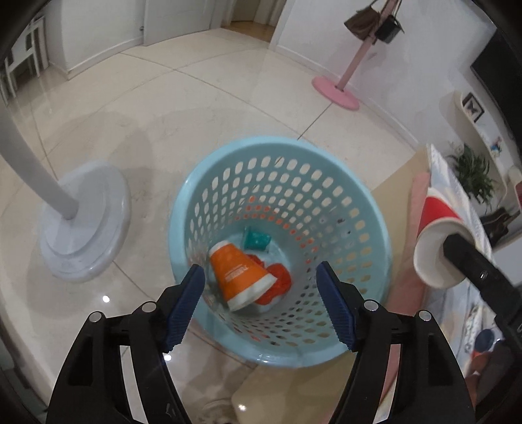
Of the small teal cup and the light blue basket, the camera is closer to the light blue basket.
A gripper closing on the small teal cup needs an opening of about 6.0 centimetres.
